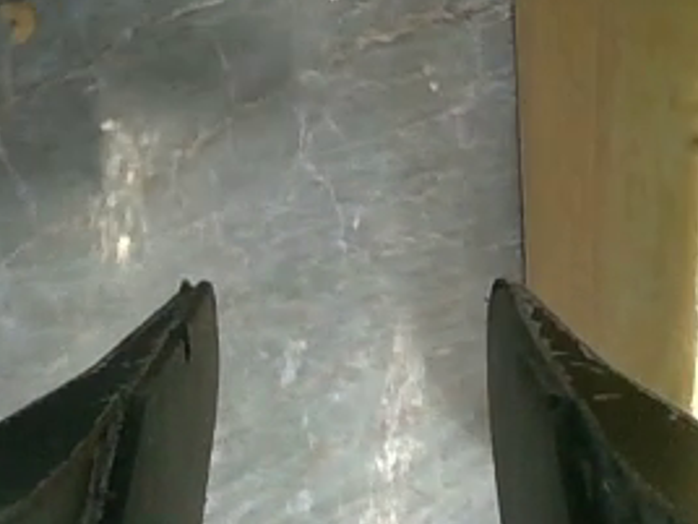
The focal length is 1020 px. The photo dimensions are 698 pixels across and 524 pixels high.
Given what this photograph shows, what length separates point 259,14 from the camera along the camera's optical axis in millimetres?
161

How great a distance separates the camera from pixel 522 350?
0.380ft

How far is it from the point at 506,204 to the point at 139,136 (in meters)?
0.08

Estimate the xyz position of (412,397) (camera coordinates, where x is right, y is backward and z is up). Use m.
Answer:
(0.014, -0.225, -0.029)

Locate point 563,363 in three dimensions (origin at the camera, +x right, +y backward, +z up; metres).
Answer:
(0.023, -0.109, -0.011)

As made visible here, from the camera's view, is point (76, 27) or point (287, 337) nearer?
point (76, 27)

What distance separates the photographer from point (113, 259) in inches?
6.76

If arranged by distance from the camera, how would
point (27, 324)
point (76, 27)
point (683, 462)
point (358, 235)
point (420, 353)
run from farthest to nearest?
point (420, 353) > point (358, 235) > point (27, 324) > point (76, 27) > point (683, 462)

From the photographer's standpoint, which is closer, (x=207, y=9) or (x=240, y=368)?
(x=207, y=9)

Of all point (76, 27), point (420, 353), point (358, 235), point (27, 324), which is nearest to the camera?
point (76, 27)

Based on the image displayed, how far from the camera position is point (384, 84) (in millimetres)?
180

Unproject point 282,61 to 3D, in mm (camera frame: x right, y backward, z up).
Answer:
(-11, -168, 33)

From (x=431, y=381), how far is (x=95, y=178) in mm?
94

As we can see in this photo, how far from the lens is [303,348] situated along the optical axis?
7.95 inches

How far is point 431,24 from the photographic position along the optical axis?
178 mm

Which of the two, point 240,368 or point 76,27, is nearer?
point 76,27

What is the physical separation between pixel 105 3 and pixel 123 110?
0.02 m

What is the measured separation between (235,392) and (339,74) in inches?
2.59

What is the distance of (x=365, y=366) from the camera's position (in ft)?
0.70

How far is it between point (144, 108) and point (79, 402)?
0.230ft

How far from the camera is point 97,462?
0.09 meters

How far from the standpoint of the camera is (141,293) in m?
0.18
